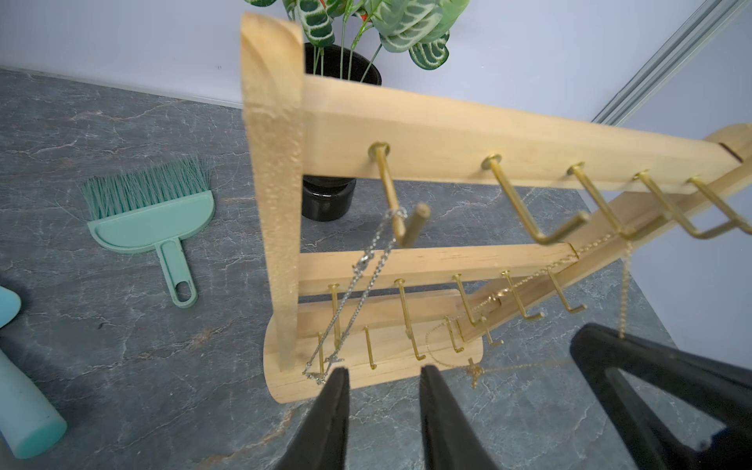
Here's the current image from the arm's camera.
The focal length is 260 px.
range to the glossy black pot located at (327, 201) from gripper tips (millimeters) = 275
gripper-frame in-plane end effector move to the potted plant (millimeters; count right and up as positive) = [29, 136]
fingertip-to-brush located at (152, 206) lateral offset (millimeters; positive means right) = -272
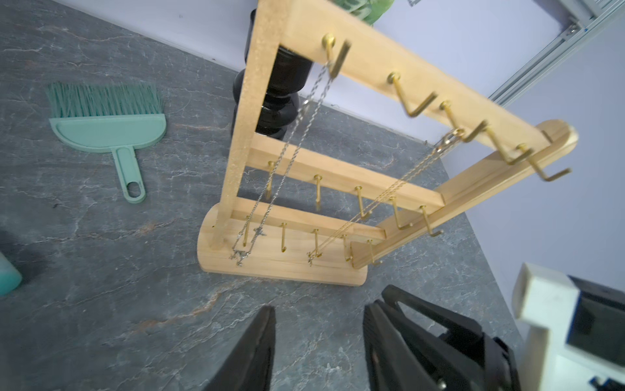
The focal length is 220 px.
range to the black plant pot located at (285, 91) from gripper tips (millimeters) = 275
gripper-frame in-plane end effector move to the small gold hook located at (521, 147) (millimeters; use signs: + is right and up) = [154, 42]
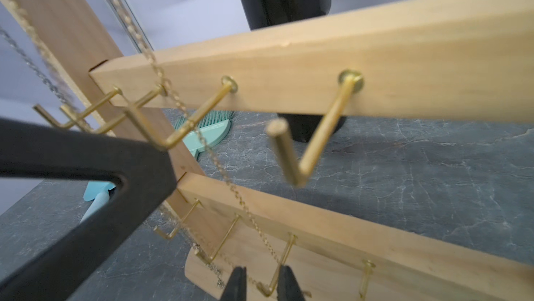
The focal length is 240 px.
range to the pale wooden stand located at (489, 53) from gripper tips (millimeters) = 93
